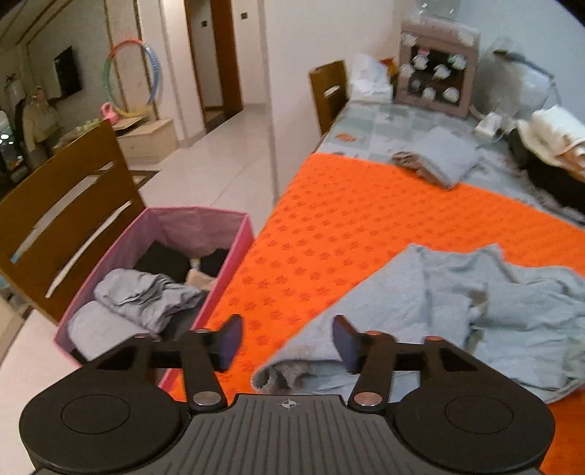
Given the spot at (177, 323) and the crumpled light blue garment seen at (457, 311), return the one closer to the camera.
crumpled light blue garment seen at (457, 311)
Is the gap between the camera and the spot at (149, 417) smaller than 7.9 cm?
Yep
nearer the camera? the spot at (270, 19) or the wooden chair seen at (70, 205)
wooden chair seen at (70, 205)
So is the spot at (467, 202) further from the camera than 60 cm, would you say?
Nope
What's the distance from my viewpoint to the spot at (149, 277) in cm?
45.0
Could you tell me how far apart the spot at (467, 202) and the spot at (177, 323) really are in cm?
52.8
